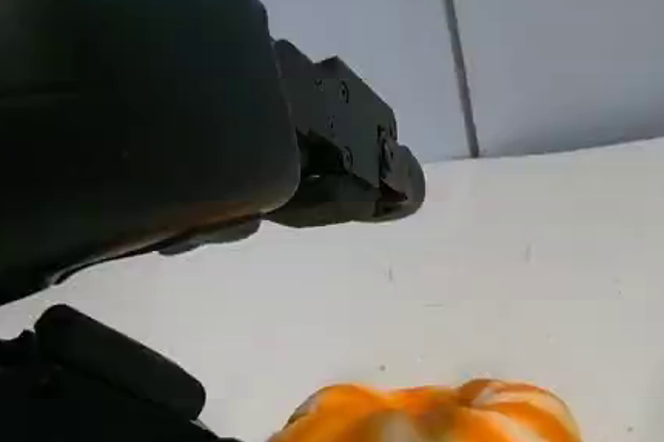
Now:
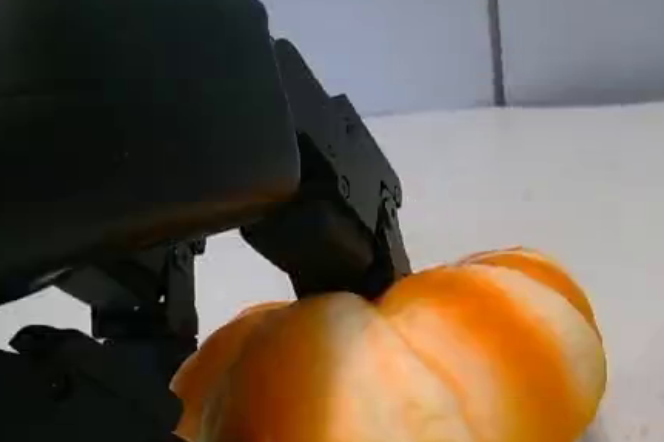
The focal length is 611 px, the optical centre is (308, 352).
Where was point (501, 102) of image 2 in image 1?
[477, 154]
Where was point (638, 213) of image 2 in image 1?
[626, 251]
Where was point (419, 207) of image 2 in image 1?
[428, 263]
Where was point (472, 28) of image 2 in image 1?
[441, 93]
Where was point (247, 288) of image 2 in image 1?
[289, 358]
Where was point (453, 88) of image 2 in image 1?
[430, 145]
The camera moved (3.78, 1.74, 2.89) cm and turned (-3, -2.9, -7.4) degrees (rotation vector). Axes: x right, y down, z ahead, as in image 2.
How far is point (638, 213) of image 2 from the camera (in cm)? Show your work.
In image 1: (626, 251)
Lens distortion: small
Without the rotation = (626, 251) rotated by (3, 2.9, 7.4) degrees = (682, 260)
Disparity in y = 260 - 213 = 47 px
Pixels from centre = 260 - 352 = -92 px
Depth = (focal length * move down - pixels from centre * move ahead) / disparity = (611 * 1.74 - (-92) * 2.89) / 47 = (1063.14 - (-265.88)) / 47 = 1329.02 / 47 = 28.3 cm
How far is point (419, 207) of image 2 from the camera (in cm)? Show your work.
In image 1: (428, 263)
Lens distortion: small
Without the rotation = (428, 263) rotated by (3, 2.9, 7.4) degrees = (474, 247)
Disparity in x = 474 - 419 = 55 px
Pixels from centre = 474 - 308 = 166 px
Depth = (focal length * move right - pixels from centre * move ahead) / disparity = (611 * 3.78 - 166 * 2.89) / 55 = (2309.58 - 479.74) / 55 = 1829.84 / 55 = 33.3 cm
